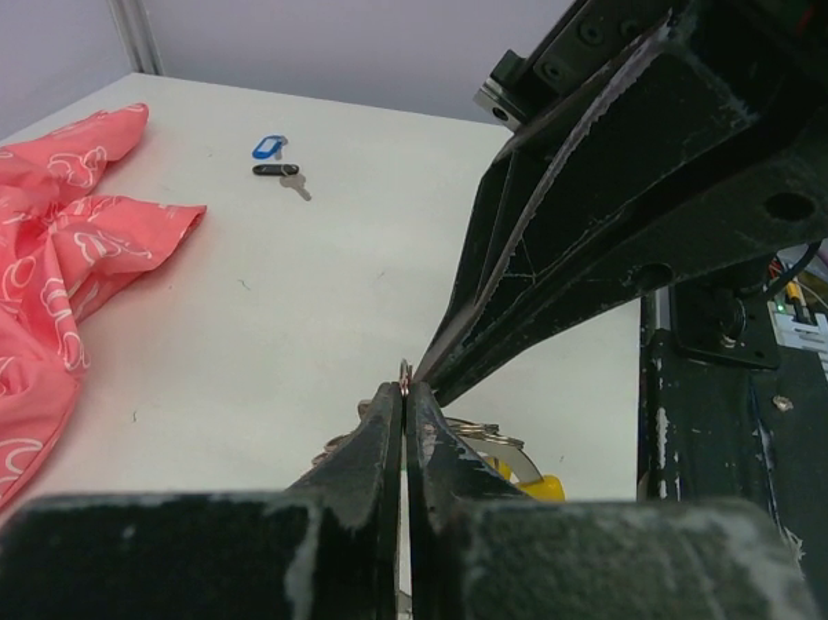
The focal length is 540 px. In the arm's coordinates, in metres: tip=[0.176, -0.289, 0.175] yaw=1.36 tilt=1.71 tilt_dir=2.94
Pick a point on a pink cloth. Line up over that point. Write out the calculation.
Pink cloth: at (51, 250)
Spot straight below the gripper: (409, 612)
Error right in the image: about -0.230 m
Error up in the image: about 0.188 m
Image right, in the arm's axes = (cos(yaw), sin(yaw)) = (cos(1.36), sin(1.36)) = (0.209, 0.978)
Image up, in the arm's axes = (-sin(yaw), cos(yaw)) = (-0.978, 0.209)
Move = error right * image right + error up * image up = -0.230 * (0.209, 0.978) + 0.188 * (-0.978, 0.209) = (-0.232, -0.186) m
Goal = tip + move = (0.176, -0.289) + (-0.232, -0.186) = (-0.056, -0.475) m
Distance to move = sqrt((-0.232)^2 + (-0.186)^2) = 0.297 m
Lined up before moving (within 0.02 m)? 0.297 >= 0.02, so no
